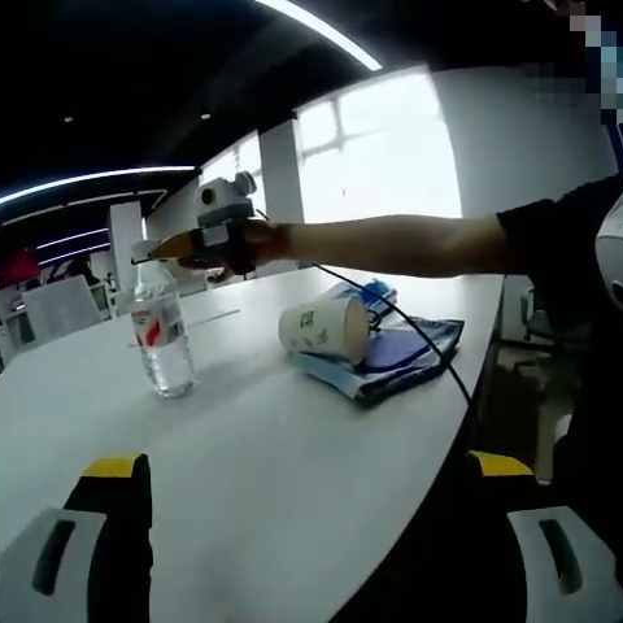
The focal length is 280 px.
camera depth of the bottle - 25 centimeters
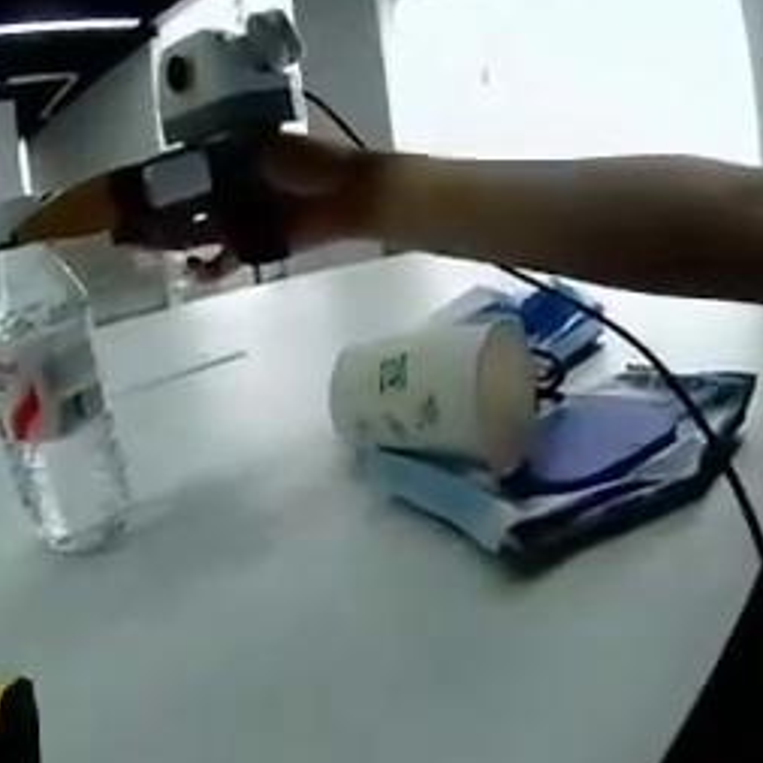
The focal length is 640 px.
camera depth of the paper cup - 27 centimeters
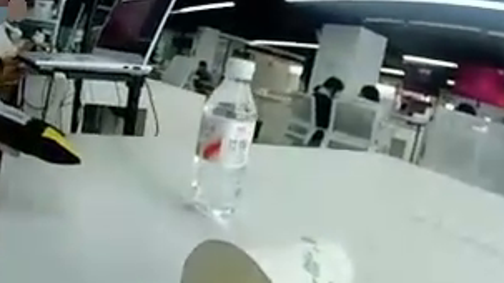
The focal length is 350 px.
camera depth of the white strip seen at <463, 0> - 381 centimeters
